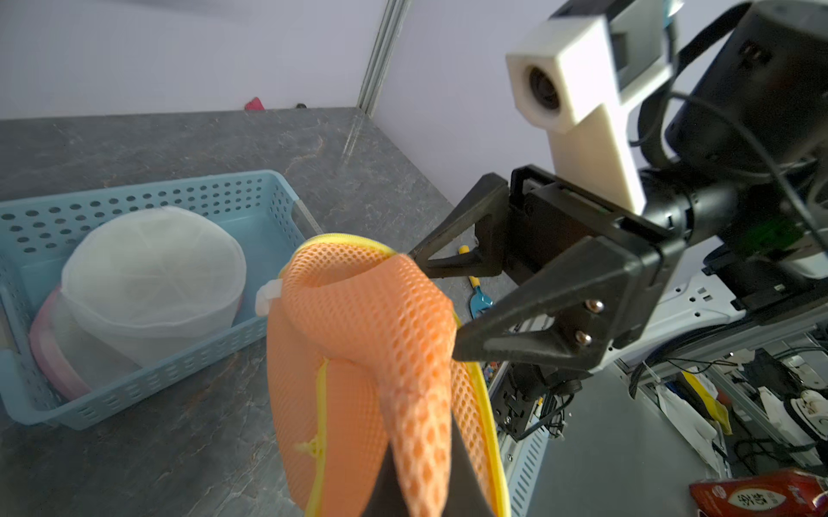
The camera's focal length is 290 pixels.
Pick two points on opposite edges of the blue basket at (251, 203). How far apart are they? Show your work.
Real span ≈ 22.2 cm
Edge pixels: (144, 184), (169, 385)
Apparent span = sqrt((169 - 144)^2 + (385 - 184)^2) = 203 px
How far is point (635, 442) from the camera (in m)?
0.603
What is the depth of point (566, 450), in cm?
51.4
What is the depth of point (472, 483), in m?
0.064
